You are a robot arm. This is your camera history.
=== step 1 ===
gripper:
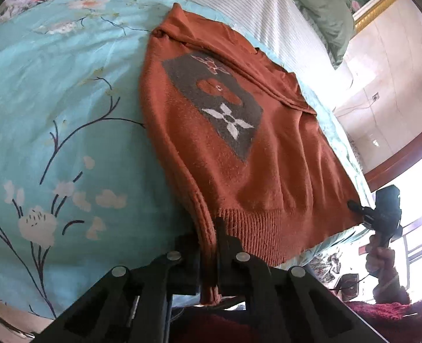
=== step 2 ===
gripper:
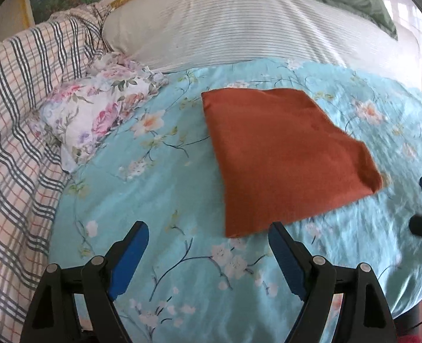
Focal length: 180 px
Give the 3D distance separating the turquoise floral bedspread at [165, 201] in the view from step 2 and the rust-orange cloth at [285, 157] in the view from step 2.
Somewhere around 7.2 inches.
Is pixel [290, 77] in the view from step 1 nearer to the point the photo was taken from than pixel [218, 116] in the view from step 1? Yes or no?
No
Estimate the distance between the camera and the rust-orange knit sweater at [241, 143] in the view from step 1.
The depth is 7.7 inches.
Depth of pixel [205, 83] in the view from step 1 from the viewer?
8.6 inches or so.
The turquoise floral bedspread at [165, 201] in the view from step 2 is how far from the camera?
10.2 inches or so.
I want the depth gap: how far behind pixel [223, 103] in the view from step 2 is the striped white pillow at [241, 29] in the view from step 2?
That's about 3.3 inches.
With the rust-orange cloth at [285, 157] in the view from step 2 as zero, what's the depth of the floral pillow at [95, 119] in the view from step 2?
By about 6.7 inches.
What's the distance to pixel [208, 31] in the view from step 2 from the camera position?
That's 17.4 inches.
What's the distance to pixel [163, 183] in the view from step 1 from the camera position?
4.7 inches, roughly.
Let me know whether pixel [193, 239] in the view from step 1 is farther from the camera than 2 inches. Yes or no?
Yes
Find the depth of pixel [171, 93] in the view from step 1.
Somewhere near 6.6 inches.
